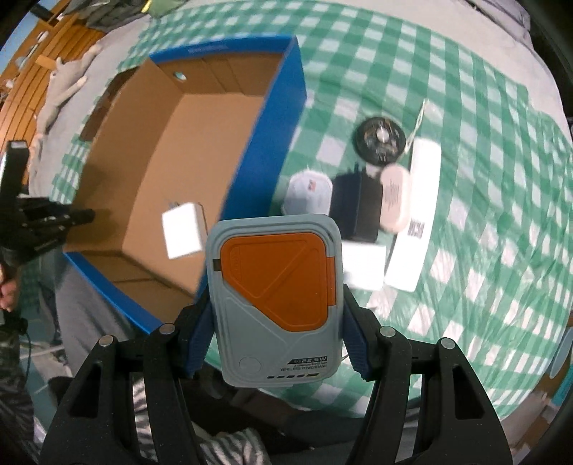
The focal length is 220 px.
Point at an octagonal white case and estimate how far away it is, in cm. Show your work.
Pixel: (308, 191)
Opposite edges: (286, 191), (332, 192)
Span in pixels = √((332 − 286)² + (192 − 191)²) = 46 px
Actual span ≈ 4.9 cm
Depth = focal length × actual span ÷ span in pixels = 220 × 4.9 ÷ 46 = 23.4 cm
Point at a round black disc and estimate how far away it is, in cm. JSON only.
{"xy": [381, 140], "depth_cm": 21.0}
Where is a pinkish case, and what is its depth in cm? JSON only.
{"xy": [396, 199], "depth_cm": 20.0}
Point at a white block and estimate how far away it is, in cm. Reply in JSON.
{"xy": [365, 267], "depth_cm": 20.5}
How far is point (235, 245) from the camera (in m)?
0.095
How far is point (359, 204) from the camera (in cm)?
19.6
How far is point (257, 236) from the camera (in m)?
0.095
